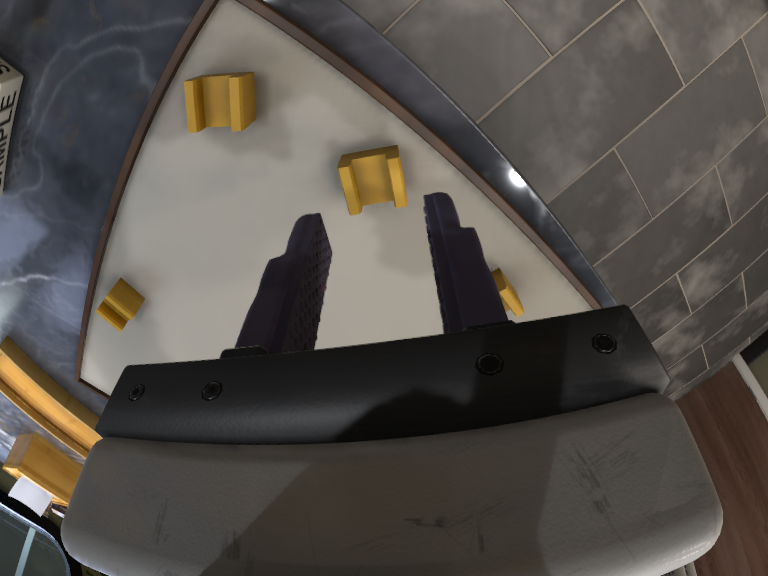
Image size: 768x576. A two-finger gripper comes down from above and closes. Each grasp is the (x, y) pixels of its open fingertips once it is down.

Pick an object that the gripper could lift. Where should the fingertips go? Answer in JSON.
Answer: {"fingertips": [[107, 269], [150, 314]]}

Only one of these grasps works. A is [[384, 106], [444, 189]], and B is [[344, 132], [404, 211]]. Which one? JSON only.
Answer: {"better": "B", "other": "slips"}

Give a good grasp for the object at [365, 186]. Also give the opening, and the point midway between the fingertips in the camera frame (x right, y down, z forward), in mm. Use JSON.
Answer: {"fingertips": [[325, 184], [424, 167]], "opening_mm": 52, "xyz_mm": [-5, -58, 192]}

